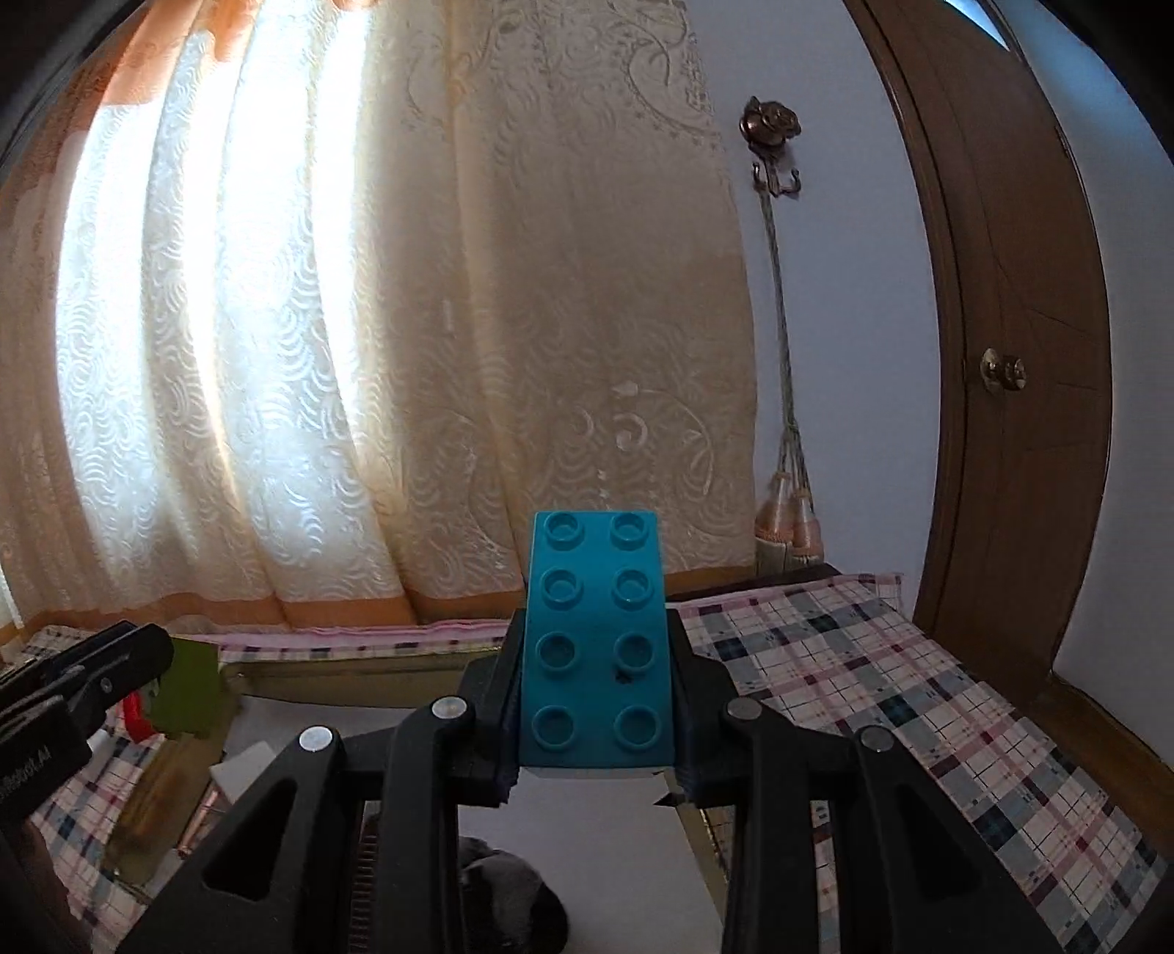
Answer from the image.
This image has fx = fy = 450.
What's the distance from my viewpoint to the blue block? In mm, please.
89
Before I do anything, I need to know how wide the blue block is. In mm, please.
31
